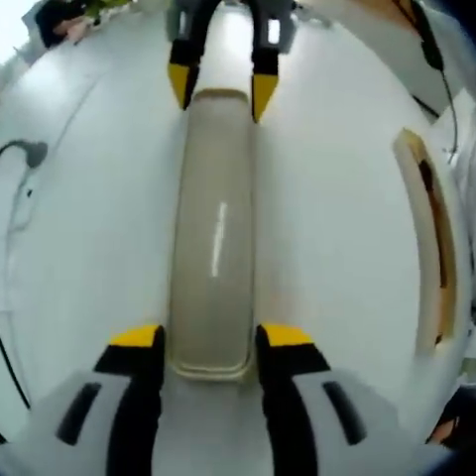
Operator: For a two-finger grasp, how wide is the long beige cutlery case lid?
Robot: 4.9 cm
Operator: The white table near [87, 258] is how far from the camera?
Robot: 14.2 cm
